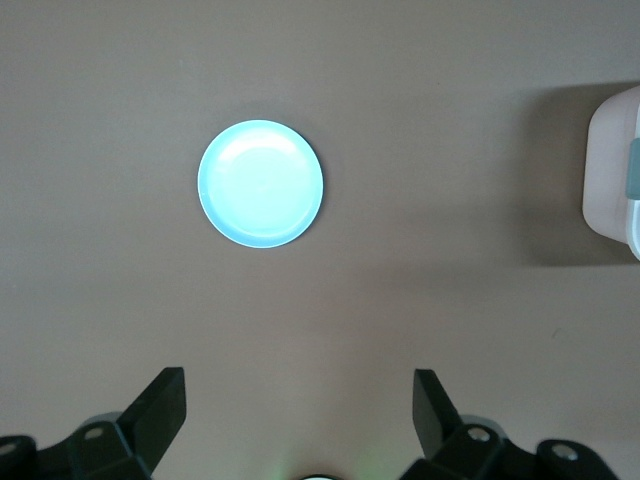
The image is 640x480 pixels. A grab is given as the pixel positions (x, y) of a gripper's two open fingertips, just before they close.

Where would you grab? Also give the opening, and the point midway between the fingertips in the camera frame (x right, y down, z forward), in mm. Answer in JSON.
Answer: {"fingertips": [[244, 115], [252, 147]], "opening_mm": 46, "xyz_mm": [-109, -165, 566]}

